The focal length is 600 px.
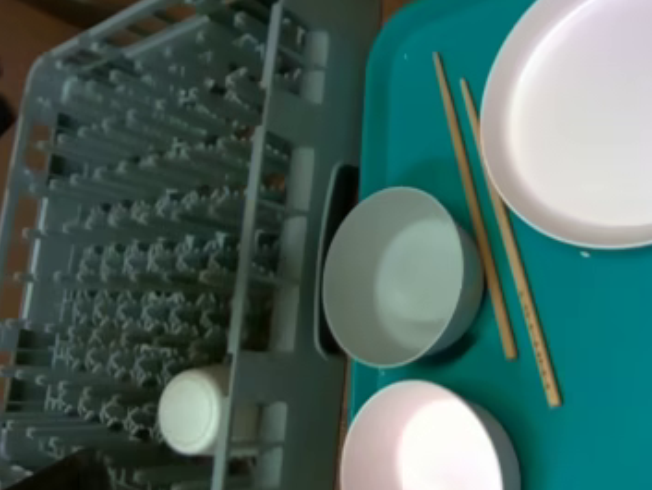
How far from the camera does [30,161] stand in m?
0.791

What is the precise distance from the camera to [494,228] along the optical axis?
396 millimetres

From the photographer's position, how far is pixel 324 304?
431mm

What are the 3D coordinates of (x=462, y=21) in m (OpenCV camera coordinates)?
(0.105, -0.170, 0.452)

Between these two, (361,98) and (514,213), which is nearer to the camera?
(514,213)

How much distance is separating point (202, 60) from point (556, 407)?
0.481 m

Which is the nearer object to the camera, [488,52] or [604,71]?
[604,71]

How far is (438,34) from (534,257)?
0.202 metres

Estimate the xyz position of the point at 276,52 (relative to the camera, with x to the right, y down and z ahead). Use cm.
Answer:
(-3.4, -13.8, 44.3)

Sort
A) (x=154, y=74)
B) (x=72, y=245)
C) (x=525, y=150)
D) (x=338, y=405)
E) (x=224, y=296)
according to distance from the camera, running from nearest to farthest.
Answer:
(x=525, y=150), (x=338, y=405), (x=224, y=296), (x=154, y=74), (x=72, y=245)

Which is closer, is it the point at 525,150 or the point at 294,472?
the point at 525,150

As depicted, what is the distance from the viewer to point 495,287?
15.01 inches

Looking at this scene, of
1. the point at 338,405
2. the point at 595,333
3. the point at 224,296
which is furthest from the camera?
the point at 224,296

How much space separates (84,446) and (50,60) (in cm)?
46.3

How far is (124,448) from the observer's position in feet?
1.970

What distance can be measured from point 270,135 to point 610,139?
231mm

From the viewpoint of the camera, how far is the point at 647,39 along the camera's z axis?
34.3 cm

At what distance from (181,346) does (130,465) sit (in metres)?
0.119

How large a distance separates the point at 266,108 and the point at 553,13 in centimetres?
20.4

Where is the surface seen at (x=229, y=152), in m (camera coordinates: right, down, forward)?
(-0.086, -0.085, 0.568)

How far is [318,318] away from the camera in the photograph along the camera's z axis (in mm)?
455

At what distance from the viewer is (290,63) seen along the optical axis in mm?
453

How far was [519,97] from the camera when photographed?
39.5 centimetres
